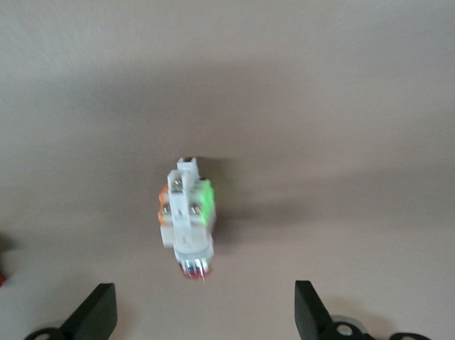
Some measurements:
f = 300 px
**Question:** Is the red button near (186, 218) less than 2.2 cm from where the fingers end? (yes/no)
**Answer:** no

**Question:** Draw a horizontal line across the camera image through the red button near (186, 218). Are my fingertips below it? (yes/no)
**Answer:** yes

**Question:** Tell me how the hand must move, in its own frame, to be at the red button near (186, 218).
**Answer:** 1.4 cm left, 3.3 cm up, 2.6 cm forward

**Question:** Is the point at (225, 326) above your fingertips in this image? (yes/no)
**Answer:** no

